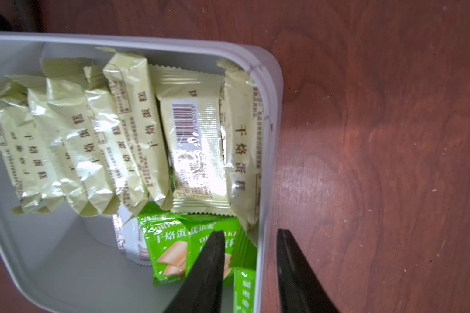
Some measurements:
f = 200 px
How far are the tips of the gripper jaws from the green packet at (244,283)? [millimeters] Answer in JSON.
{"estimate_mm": 28}
